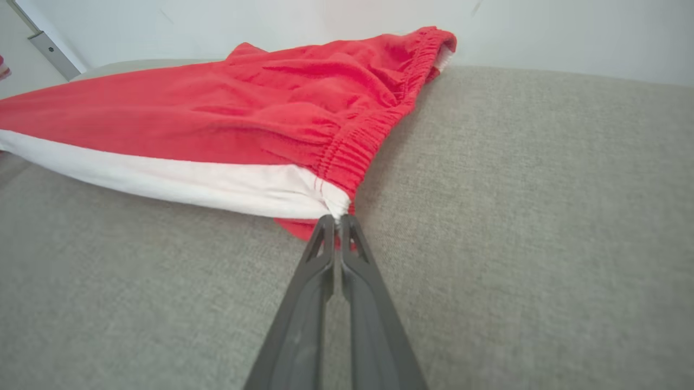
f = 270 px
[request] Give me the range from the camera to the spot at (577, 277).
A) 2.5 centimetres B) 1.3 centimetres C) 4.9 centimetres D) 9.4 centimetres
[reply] D
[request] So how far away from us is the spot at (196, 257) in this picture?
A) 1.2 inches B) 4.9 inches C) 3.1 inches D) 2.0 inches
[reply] B
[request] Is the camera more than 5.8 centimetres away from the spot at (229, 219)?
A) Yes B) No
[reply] A
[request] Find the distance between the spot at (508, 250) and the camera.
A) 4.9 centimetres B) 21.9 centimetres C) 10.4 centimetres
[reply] C
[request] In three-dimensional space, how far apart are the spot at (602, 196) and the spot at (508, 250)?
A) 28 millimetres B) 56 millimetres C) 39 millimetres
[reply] B
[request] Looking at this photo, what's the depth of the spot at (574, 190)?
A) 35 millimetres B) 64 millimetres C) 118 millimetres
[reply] C
